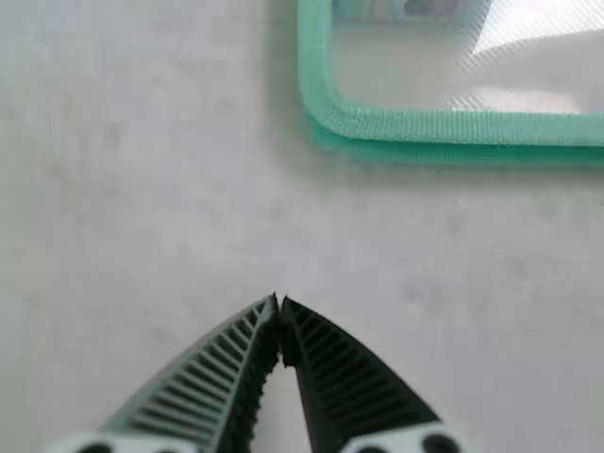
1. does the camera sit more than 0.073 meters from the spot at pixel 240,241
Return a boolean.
true
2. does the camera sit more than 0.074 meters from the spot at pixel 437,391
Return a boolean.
true
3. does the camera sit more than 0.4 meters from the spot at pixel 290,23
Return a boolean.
false
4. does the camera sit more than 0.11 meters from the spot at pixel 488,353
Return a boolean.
true
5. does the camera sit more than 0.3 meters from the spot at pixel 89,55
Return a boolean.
false
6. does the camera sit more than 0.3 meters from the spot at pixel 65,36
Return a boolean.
false
